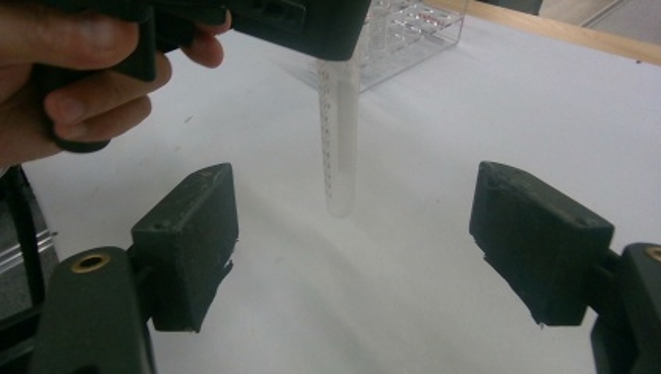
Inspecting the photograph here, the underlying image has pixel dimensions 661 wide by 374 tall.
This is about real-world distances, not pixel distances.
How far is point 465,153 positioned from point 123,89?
8.91 inches

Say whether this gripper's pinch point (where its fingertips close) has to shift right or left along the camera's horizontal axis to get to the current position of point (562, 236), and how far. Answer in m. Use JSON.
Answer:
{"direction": "right", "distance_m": 0.040}

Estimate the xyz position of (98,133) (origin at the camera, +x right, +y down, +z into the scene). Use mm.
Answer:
(-106, -24, 154)

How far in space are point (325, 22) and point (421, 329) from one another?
152 millimetres

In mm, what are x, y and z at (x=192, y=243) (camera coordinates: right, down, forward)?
(-30, 12, 74)

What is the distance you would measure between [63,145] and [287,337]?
14.5cm

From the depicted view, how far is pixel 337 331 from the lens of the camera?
0.583 feet

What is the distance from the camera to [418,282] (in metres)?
0.193

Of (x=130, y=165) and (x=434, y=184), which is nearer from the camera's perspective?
(x=434, y=184)

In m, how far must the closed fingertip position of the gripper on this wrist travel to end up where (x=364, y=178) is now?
0.139

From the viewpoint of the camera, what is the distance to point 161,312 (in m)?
0.072

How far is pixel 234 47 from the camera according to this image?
40.9cm

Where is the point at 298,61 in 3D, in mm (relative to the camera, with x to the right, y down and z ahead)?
(-35, -139, 376)

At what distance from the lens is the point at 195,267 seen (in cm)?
7.5

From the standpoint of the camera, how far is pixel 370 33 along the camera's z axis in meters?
0.291

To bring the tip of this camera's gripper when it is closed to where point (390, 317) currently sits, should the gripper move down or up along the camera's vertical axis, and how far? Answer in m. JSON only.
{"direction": "down", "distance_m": 0.063}

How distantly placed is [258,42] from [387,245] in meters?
0.319

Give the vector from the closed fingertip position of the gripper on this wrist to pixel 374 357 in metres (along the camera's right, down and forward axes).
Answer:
(0.013, 0.079, 0.056)

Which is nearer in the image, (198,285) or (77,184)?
(198,285)

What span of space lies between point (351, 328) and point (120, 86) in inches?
6.28

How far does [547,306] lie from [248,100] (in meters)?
0.305

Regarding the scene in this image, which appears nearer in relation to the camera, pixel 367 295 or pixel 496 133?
pixel 367 295

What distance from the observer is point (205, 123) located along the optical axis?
1.013ft

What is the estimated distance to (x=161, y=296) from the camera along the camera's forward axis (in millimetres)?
71

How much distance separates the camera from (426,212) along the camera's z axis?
22.6 cm

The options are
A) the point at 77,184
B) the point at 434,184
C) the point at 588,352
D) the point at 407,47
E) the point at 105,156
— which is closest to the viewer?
the point at 588,352

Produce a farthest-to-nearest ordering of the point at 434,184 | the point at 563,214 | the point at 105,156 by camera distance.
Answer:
the point at 105,156 → the point at 434,184 → the point at 563,214
